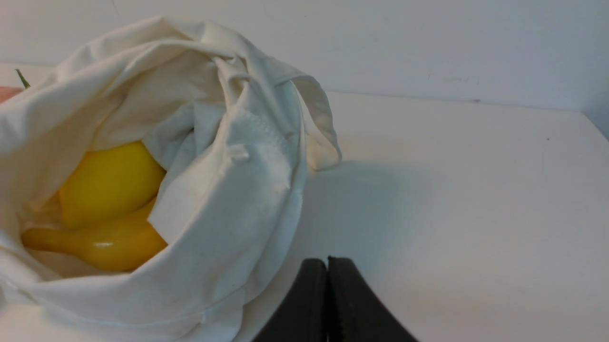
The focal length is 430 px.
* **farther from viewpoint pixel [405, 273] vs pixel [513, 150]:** pixel [513, 150]
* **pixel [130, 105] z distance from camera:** 31.6 centimetres
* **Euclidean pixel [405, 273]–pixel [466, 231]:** 7.6 centimetres
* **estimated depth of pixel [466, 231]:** 34.6 centimetres
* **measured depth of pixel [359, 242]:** 32.6 centimetres
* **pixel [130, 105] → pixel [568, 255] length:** 35.0 centimetres
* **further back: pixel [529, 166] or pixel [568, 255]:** pixel [529, 166]
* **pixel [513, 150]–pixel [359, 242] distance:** 22.8 centimetres
